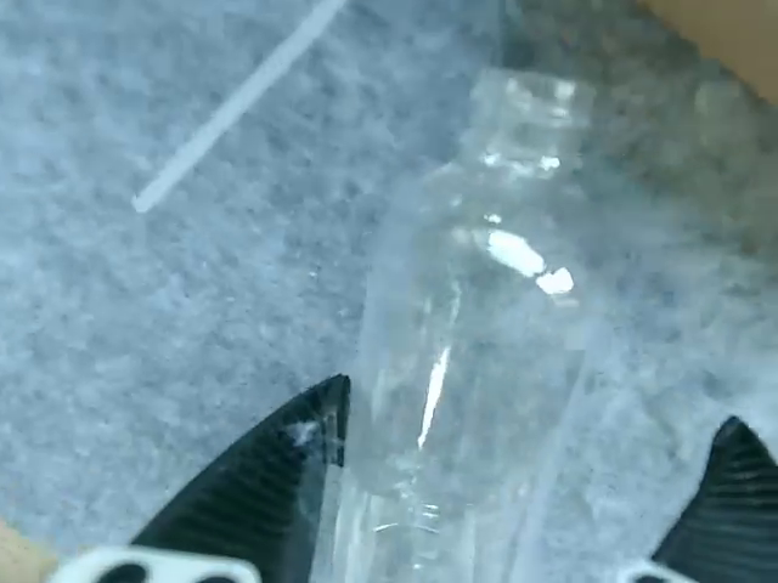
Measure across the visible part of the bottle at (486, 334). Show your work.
True size ≈ 5.0 cm
Edges: (363, 318), (585, 347)
Apparent size = sqrt((585 - 363)^2 + (347 - 318)^2) = 224 px
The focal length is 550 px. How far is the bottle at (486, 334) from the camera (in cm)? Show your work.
Distance = focal length * true size / apparent size = 550 * 5.0 / 224 = 12.3 cm
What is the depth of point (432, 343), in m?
0.124
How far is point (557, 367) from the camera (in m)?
0.124
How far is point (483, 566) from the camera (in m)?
0.144
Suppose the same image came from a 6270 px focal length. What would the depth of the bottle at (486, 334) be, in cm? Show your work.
Distance = focal length * true size / apparent size = 6270 * 5.0 / 224 = 140.0 cm
